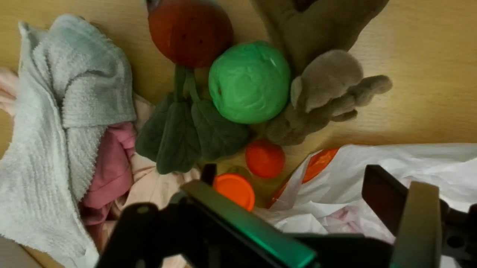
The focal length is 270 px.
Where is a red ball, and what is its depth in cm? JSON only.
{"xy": [265, 159], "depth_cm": 29.8}
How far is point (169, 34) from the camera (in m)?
0.254
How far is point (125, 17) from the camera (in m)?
0.320
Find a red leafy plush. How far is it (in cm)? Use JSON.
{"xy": [190, 33], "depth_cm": 25.4}
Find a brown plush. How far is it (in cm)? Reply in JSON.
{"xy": [328, 79], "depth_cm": 23.1}
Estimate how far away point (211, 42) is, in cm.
26.4
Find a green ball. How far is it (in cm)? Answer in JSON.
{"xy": [250, 82], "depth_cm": 23.9}
